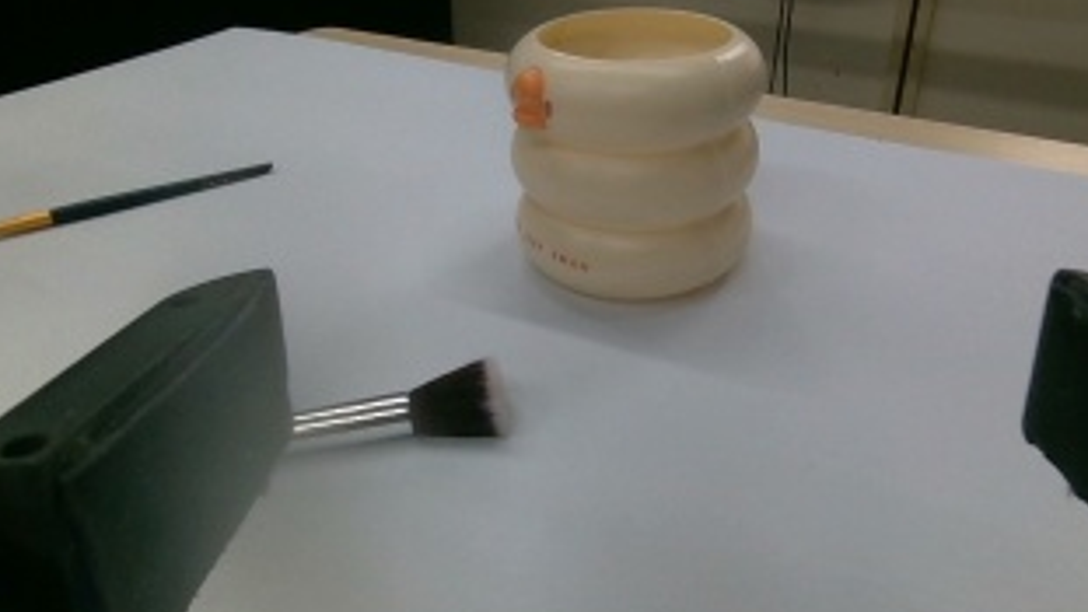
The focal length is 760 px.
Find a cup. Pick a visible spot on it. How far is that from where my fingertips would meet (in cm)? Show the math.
Where the fingertips would meet: pixel (646, 300), depth ≈ 11.2 cm
Cup: pixel (638, 152), depth ≈ 27.1 cm
Forward = object depth − fingertip depth = 27.1 − 11.2 = 15.9 cm
Right of the fingertips ≈ 1.0 cm
Down from the fingertips ≈ -4.1 cm
Straight-line distance = √(forward² + right² + down²) = √(15.9² + 1.0² + (-4.1)²) = 16.5 cm
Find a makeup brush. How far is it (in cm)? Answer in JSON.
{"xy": [407, 407], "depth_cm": 24.0}
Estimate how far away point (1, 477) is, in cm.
5.1
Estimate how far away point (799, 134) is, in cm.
45.8
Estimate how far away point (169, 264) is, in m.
0.343
